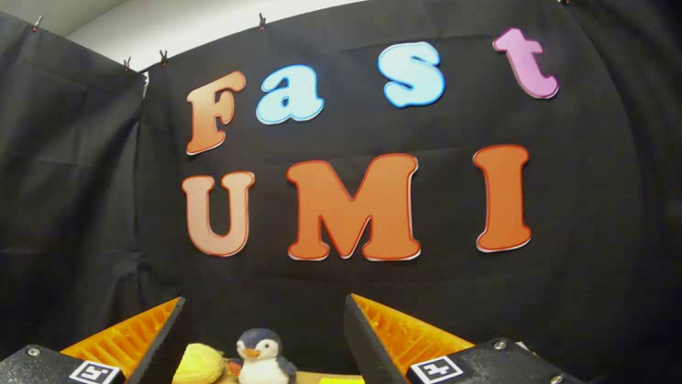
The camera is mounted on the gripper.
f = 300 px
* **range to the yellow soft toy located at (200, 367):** 52 cm
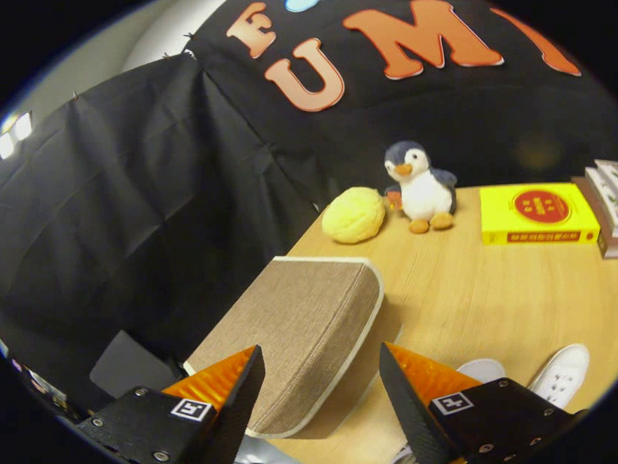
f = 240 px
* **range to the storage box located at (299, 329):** 23 cm
